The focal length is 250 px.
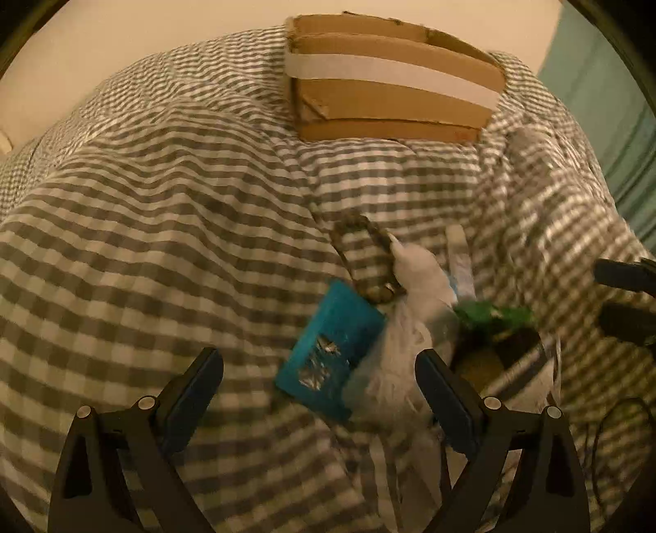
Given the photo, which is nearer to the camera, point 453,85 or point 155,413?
point 155,413

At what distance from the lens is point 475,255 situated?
8.57 inches

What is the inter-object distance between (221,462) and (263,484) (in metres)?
0.024

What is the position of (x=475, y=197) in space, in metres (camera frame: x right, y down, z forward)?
(0.174, -0.090, 0.241)

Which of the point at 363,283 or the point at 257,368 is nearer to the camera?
the point at 257,368

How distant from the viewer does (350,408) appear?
156mm

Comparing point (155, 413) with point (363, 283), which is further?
point (363, 283)

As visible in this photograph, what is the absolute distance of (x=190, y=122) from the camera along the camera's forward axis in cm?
19.1

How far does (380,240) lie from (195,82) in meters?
0.420

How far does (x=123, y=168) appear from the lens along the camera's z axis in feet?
0.478

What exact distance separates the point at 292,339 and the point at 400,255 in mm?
105

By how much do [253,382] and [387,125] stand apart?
0.294 metres

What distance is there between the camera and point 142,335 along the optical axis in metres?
0.097

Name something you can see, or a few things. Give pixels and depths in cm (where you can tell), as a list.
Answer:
- grey checked cloth (164,213): 13.8 cm
- open cardboard box (390,82): 20.0 cm
- teal blister pack (330,351): 17.1 cm
- green packet (492,318)
- white tube (459,263): 21.3 cm

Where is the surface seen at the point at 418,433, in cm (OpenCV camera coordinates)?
(6.7, 11.1, 14.4)

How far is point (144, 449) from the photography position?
4.2cm

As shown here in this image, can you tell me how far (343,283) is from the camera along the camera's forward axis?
0.633 feet

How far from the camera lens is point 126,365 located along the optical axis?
0.085 metres
